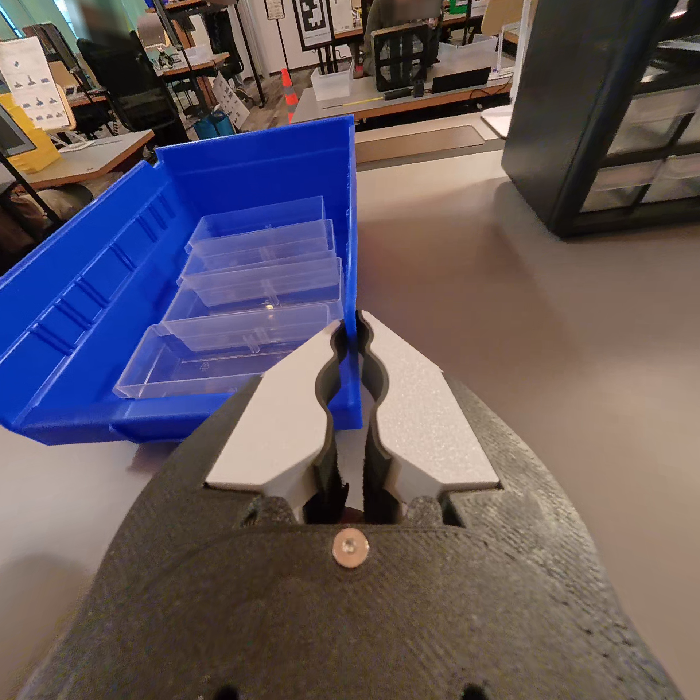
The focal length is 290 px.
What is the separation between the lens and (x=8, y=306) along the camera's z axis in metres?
0.174

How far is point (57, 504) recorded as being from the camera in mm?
191

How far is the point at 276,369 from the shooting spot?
9.8 cm

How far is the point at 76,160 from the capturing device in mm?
1801

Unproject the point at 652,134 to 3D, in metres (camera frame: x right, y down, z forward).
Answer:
(0.233, -0.166, 0.226)

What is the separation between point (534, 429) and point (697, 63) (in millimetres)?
271

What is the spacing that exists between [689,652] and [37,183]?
261.1 centimetres

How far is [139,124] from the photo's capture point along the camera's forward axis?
118.22 inches

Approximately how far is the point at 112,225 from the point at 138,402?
7.17 inches

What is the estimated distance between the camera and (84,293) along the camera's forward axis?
0.711 feet

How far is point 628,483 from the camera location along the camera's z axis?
155 millimetres

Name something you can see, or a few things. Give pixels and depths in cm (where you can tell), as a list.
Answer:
- bin (261,166): 32.5 cm
- grey table (492,341): 22.4 cm
- clear drawers (242,333)
- black cabinet (591,125): 21.8 cm

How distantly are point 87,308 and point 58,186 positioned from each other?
2.319m

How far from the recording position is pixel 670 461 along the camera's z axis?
0.518ft

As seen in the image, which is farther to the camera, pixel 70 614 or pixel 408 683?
pixel 70 614

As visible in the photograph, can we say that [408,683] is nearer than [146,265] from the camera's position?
Yes

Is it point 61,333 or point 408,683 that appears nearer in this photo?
point 408,683

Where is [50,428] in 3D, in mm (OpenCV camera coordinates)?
(-164, 43, 161)
